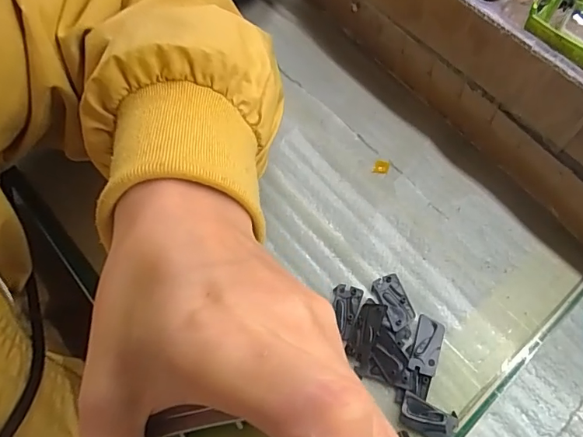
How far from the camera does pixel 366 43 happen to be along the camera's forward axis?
363 mm

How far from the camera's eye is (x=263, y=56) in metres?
0.252

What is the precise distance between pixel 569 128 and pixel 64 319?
0.356 meters

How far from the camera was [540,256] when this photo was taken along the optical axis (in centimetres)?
28.0

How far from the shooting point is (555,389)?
9.56 inches

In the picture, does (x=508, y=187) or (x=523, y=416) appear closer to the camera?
(x=523, y=416)

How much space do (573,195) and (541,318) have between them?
81 mm

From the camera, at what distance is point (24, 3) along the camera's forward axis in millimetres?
238

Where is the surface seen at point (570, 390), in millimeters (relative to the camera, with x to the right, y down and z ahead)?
(164, 101, 240)

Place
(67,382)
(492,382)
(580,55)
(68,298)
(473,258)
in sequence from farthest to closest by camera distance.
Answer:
(68,298), (67,382), (473,258), (492,382), (580,55)

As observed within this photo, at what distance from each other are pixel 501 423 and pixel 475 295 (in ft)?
0.244

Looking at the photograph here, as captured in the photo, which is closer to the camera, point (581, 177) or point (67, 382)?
point (581, 177)

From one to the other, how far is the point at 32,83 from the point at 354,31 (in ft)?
0.750

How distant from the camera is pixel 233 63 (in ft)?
0.753

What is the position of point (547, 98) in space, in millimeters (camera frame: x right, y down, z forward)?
(148, -69, 236)

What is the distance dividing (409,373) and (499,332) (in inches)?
2.48

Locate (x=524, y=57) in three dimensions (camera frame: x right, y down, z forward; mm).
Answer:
(134, -92, 237)

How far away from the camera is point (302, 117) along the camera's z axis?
13.68 inches

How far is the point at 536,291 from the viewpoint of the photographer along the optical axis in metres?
0.271

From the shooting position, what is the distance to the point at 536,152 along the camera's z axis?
0.267m

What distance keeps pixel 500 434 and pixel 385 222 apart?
0.144m

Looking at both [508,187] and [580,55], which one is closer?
[580,55]

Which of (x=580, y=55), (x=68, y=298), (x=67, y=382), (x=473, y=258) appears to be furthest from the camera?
(x=68, y=298)
